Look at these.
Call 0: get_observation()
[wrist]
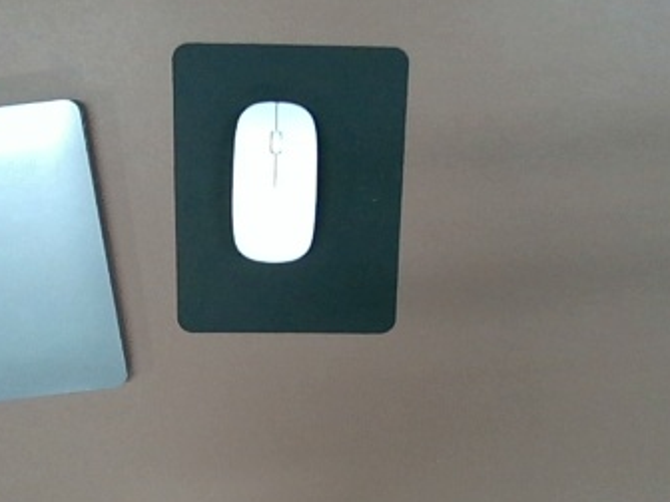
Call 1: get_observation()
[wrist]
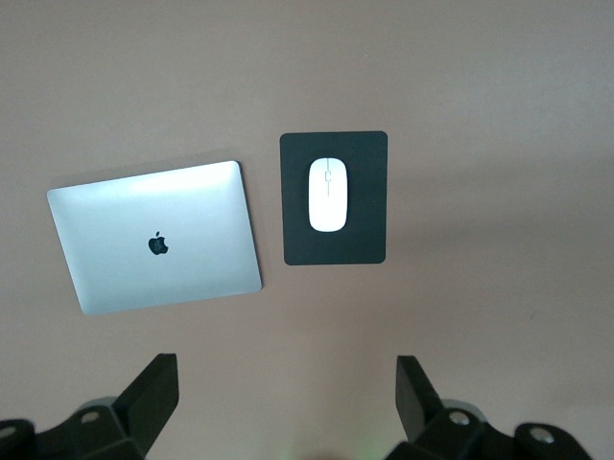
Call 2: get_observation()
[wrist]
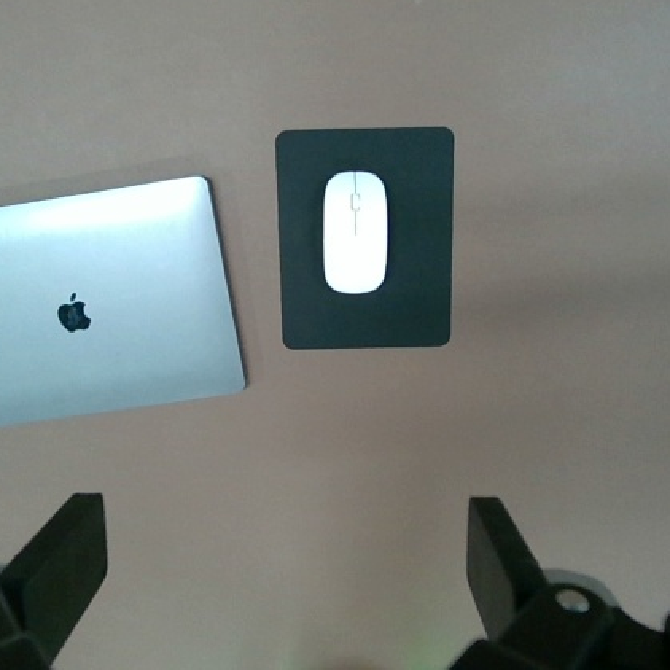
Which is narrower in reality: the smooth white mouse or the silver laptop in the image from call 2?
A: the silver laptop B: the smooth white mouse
B
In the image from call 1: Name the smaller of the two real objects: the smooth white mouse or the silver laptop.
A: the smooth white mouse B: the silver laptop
A
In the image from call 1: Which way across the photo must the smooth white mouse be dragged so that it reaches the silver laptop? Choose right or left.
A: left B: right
A
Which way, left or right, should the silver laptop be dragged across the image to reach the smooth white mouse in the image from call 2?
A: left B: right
B
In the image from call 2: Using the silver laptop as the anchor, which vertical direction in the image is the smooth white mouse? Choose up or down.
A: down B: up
B
